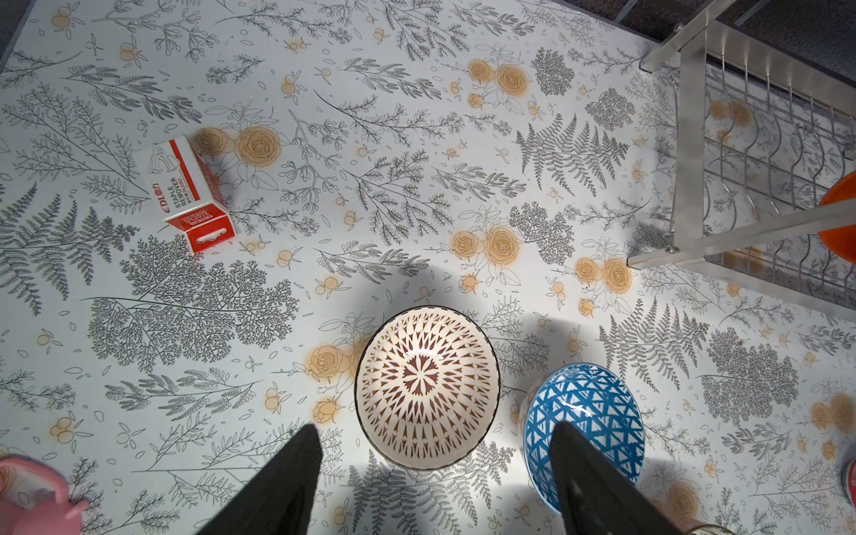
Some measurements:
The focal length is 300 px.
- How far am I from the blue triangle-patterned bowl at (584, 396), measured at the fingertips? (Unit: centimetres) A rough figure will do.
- ~27cm
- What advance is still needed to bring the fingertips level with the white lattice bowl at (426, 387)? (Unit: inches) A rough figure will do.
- ~5in
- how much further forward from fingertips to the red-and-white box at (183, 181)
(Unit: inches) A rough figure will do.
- ~7in
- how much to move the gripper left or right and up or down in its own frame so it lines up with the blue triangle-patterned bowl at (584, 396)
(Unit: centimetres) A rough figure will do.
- right 15cm; down 16cm
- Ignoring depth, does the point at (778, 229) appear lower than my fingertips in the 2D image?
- no
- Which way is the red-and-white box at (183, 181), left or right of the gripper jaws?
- left
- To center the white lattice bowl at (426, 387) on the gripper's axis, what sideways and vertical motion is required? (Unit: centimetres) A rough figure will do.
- left 1cm; down 13cm
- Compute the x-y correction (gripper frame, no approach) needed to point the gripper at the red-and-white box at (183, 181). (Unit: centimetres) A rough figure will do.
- left 20cm; up 4cm
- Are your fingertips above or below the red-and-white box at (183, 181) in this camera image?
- below
